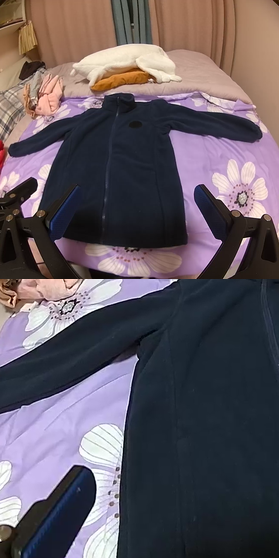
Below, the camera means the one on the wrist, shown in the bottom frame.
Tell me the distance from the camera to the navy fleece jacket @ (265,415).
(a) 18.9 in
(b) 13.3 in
b
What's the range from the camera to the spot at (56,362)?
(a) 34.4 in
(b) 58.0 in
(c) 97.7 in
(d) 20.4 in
d
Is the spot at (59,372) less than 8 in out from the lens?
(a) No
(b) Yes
a
